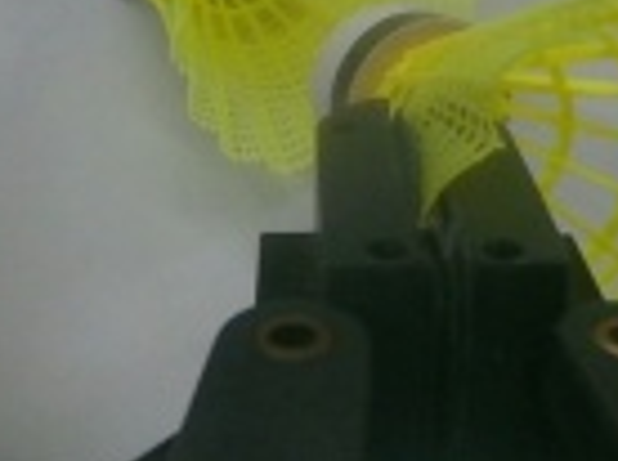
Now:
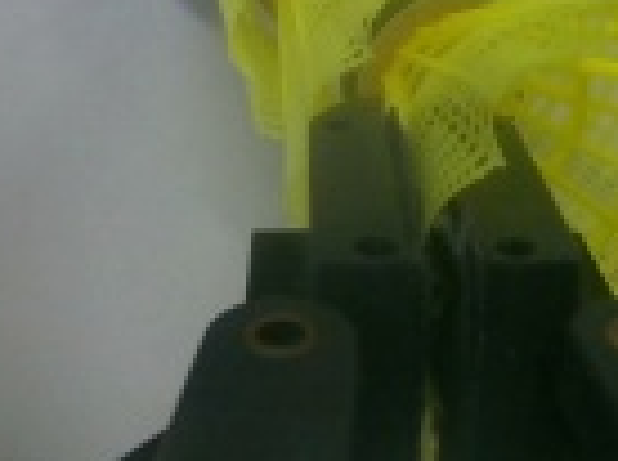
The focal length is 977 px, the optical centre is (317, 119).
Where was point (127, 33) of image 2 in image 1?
[47, 20]
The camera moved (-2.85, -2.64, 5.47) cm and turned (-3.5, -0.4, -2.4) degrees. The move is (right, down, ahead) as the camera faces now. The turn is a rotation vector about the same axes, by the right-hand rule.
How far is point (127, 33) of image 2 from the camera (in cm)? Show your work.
Same point in image 1: (47, 20)
Lens distortion: small
Without the rotation = (47, 20) rotated by (3.5, 0.4, 2.4) degrees = (58, -52)
Parallax in y = -52 - 33 = -85 px
Pixels from centre = -52 - 119 = -171 px
Depth = (focal length · move down - pixels from centre · move ahead) / parallax = (977 · (-2.64) - (-171) · 5.47) / (-85) = (-2579.28 - (-935.37)) / (-85) = -1643.91 / (-85) = 19.3 cm
